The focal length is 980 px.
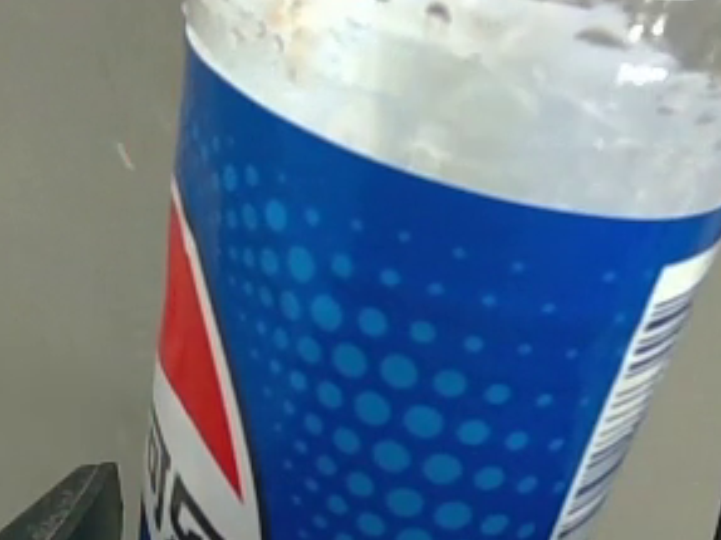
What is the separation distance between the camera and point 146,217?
28.4 centimetres

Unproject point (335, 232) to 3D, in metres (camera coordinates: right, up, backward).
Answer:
(-0.002, 0.002, -0.063)

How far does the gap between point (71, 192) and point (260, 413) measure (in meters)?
0.23

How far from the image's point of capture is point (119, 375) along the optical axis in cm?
27.2

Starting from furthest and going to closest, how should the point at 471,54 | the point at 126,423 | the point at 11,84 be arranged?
the point at 11,84 > the point at 126,423 > the point at 471,54

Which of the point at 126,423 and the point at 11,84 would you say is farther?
the point at 11,84

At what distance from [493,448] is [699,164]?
22 mm

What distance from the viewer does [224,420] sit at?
7.4 cm

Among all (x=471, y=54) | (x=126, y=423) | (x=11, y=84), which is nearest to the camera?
(x=471, y=54)

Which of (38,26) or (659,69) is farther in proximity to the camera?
(38,26)

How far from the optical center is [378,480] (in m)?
0.07

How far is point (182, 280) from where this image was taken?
0.08m

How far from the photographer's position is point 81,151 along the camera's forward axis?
28.7 centimetres

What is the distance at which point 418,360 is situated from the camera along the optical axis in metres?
0.07

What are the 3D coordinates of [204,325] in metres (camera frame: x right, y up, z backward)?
(-0.012, -0.004, -0.073)

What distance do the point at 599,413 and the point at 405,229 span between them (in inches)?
0.78

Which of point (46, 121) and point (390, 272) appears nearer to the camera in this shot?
point (390, 272)

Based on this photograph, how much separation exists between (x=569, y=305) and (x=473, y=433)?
0.035ft

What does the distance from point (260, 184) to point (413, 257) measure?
0.01 meters

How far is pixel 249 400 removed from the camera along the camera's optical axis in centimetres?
7.1

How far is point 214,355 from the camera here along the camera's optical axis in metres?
0.07

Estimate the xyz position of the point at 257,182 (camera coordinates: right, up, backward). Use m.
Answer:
(-0.007, 0.006, -0.066)
